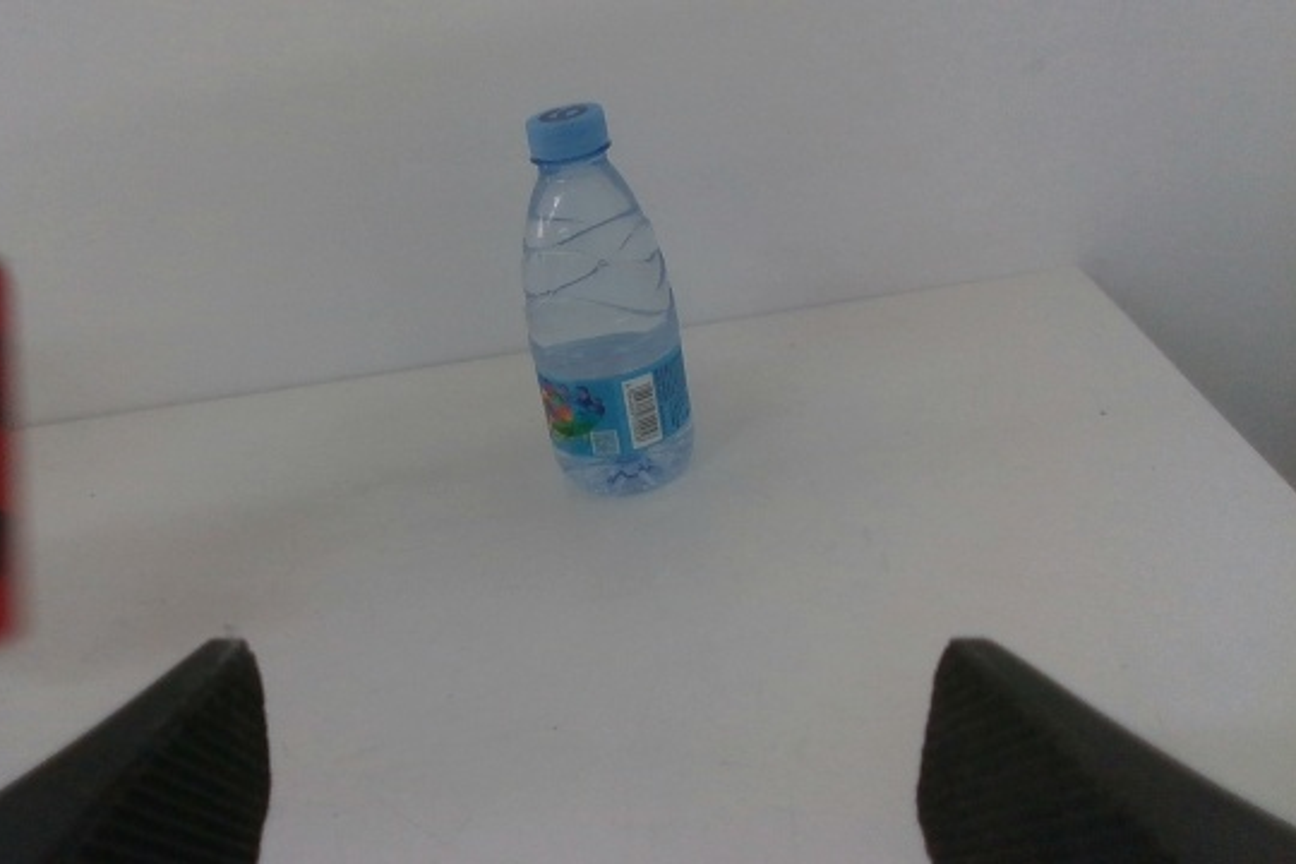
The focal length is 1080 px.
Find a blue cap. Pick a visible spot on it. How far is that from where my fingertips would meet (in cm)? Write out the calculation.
Where the fingertips would meet: pixel (588, 730), depth ~ 11.9 cm
Blue cap: pixel (567, 130), depth ~ 42.8 cm
Forward = object depth - fingertip depth = 42.8 - 11.9 = 30.9 cm
Right of the fingertips ~ 1.1 cm
Down from the fingertips ~ -15.3 cm
Total distance = sqrt(forward**2 + right**2 + down**2) = sqrt(30.9**2 + 1.1**2 + (-15.3)**2) = 34.5 cm
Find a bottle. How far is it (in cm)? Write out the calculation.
Location: (603, 332)
Opposite edges: (566, 106), (630, 492)
Span in pixels = sqrt((630 - 566)**2 + (492 - 106)**2) = 391 px
True span ~ 16.7 cm
Distance from the camera = focal length * true span / span in pixels = 1080 * 16.7 / 391 = 46.1 cm
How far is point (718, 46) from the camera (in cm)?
56.0
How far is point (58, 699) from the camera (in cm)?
43.4
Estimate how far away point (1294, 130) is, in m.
0.565
